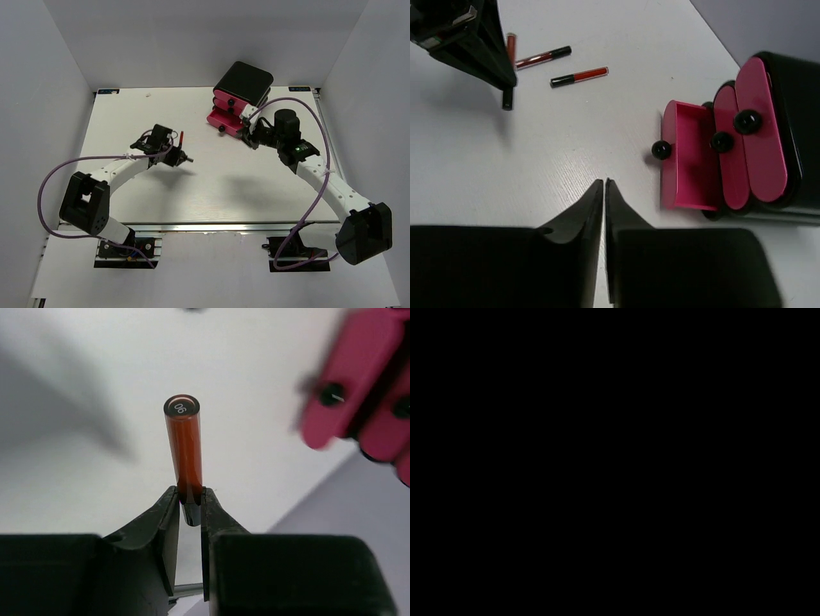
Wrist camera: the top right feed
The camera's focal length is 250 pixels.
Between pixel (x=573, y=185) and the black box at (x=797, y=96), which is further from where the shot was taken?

Pixel (x=573, y=185)

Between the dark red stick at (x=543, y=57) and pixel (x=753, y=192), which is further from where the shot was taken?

The dark red stick at (x=543, y=57)

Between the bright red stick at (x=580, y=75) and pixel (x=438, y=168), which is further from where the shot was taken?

The bright red stick at (x=580, y=75)

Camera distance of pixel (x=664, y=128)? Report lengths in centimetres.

42.1 cm

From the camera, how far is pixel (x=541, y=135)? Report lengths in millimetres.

386 mm

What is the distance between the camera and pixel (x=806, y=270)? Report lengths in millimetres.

409 mm

